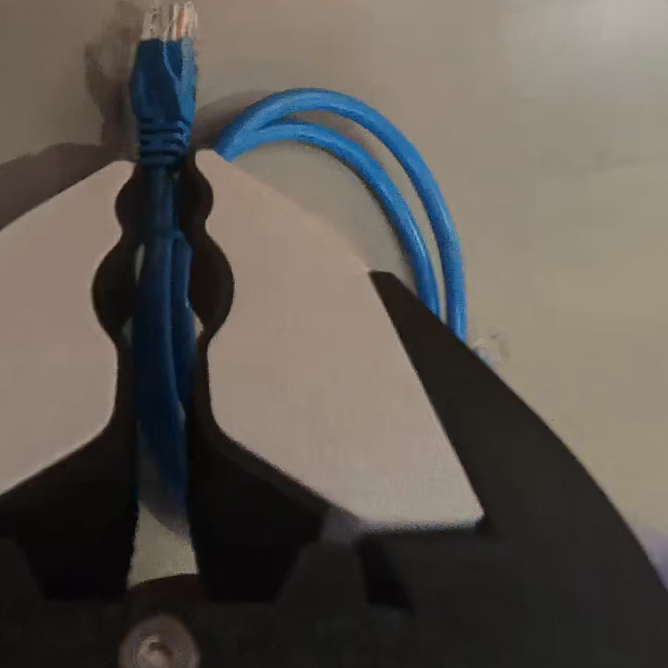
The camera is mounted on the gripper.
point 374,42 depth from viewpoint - 203 mm
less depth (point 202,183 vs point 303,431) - point 303,431
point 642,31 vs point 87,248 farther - point 642,31
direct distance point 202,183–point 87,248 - 27 mm
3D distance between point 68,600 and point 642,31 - 373 mm
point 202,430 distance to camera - 73 mm
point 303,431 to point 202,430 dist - 11 mm
